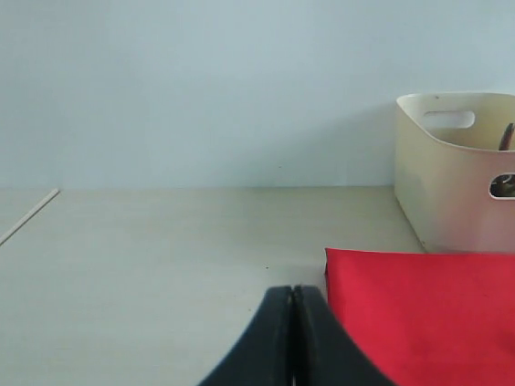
(1) Please report the left/right offset of the cream bin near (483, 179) from the gripper. Report lengths in mm.
Solution: 183 mm right
(2) Ignoring left-right and up-down, how far ahead of the fingers along the gripper's axis is the cream bin, in mm?
Solution: roughly 308 mm
